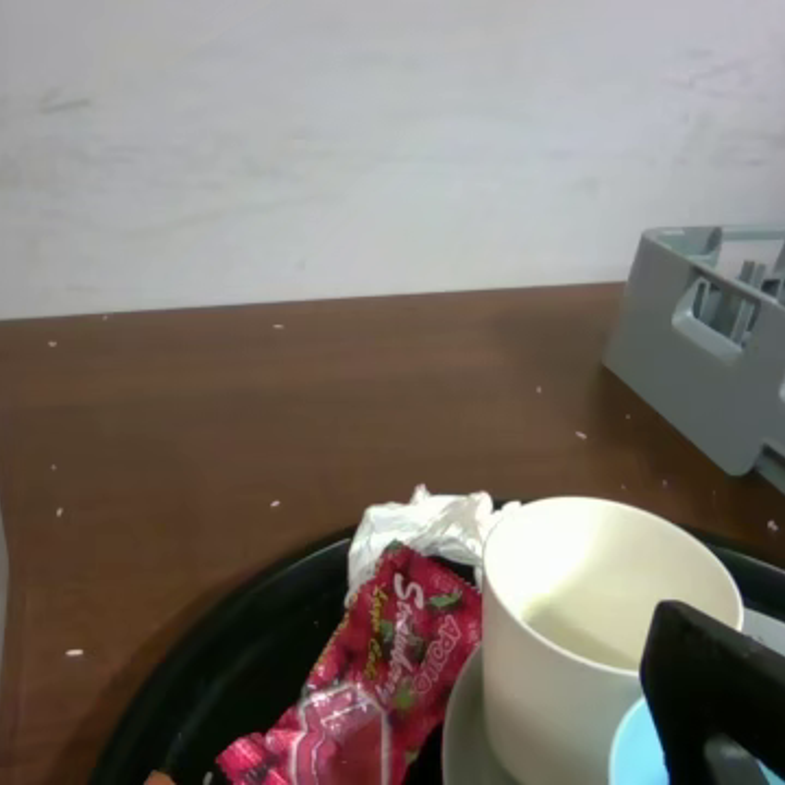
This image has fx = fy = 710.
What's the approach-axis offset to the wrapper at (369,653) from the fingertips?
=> Approximately 13.6 centimeters
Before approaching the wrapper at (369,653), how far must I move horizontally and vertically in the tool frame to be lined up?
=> 2.5 centimeters to the right and 14.3 centimeters down
